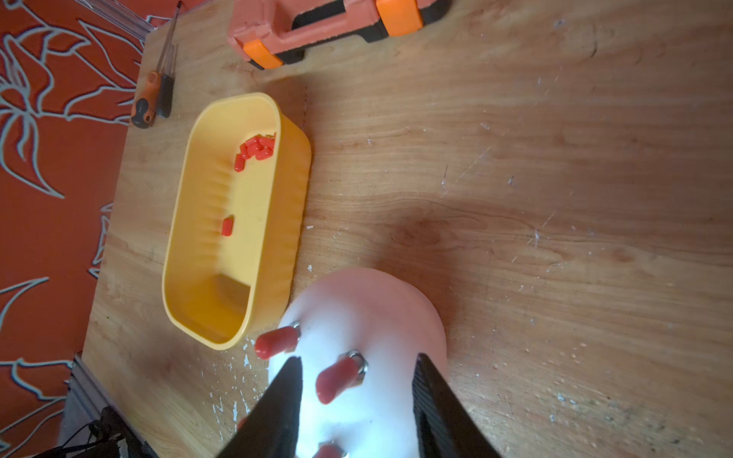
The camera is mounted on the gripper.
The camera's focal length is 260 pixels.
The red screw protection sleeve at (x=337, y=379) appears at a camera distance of 4.3 inches.
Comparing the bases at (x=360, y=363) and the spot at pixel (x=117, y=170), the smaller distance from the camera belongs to the bases at (x=360, y=363).
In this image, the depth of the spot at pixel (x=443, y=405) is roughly 2.8 inches.
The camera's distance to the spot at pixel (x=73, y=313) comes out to 23.3 inches.
